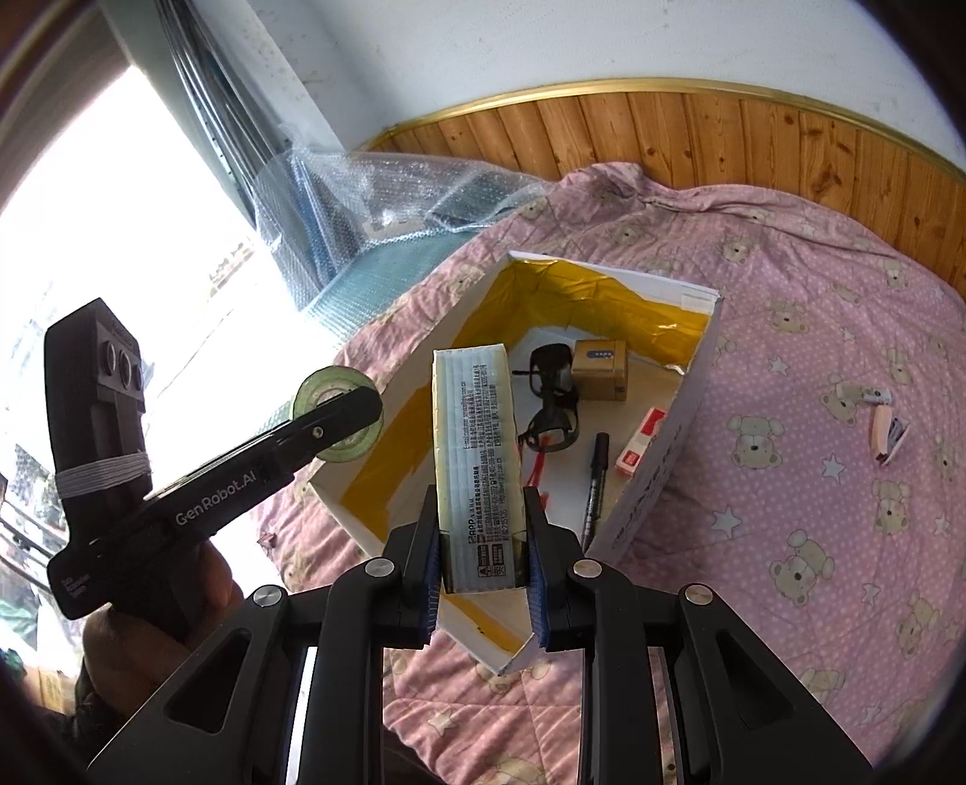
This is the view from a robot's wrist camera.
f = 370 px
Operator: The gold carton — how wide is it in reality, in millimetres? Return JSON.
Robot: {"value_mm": 53}
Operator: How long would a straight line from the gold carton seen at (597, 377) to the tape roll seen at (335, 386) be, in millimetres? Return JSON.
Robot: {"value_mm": 246}
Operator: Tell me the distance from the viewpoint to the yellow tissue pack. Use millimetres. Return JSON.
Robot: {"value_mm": 105}
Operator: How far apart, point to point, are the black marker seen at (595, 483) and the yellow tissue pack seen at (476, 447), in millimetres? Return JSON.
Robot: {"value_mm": 238}
